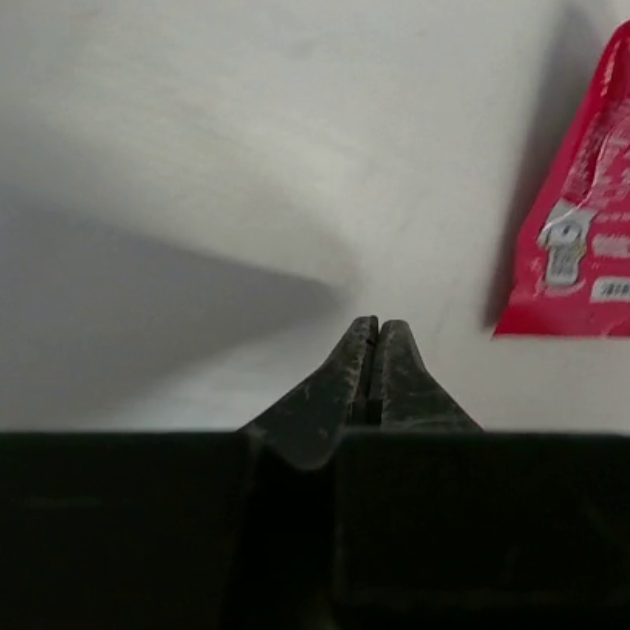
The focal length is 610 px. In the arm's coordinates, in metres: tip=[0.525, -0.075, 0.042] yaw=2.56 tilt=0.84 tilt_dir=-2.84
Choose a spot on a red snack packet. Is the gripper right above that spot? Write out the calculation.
Red snack packet: pixel (609, 237)
Where the gripper would land: (353, 317)
Error right in the image ≈ 0.083 m
Error up in the image ≈ 0.014 m
Image right, in the arm's axes = (cos(yaw), sin(yaw)) = (cos(2.56), sin(2.56)) = (-0.836, 0.549)
Image up, in the arm's axes = (-sin(yaw), cos(yaw)) = (-0.549, -0.836)
Move = error right × image right + error up × image up = 0.083 × (-0.836, 0.549) + 0.014 × (-0.549, -0.836) = (-0.077, 0.034) m
Target = tip + move = (0.525, -0.075) + (-0.077, 0.034) = (0.448, -0.041) m
Length of the move = √((-0.077)² + 0.034²) = 0.084 m
Lined up (within 0.02 m)? 0.084 ≥ 0.02, so no
